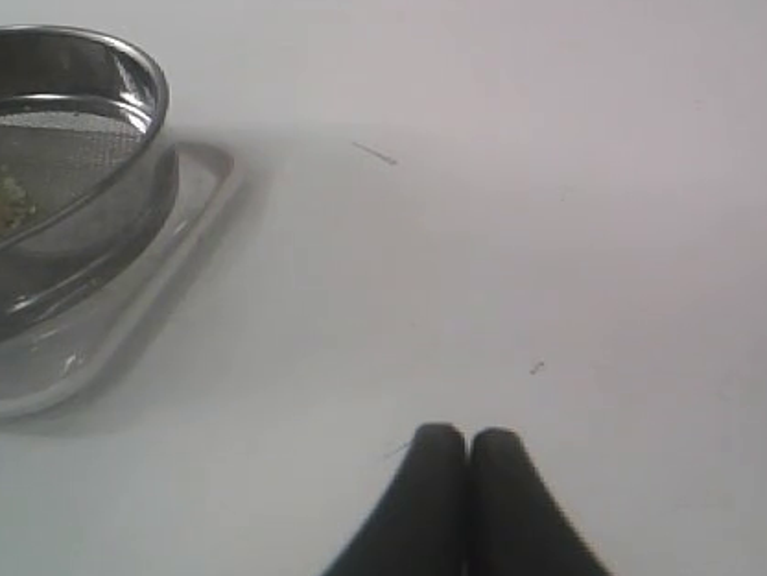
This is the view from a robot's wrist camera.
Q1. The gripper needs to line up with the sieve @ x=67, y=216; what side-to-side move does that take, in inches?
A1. Should be 6.0 inches left.

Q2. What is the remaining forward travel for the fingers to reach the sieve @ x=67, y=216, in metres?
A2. Estimated 0.237 metres.

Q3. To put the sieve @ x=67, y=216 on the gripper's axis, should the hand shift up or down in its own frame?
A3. Move down.

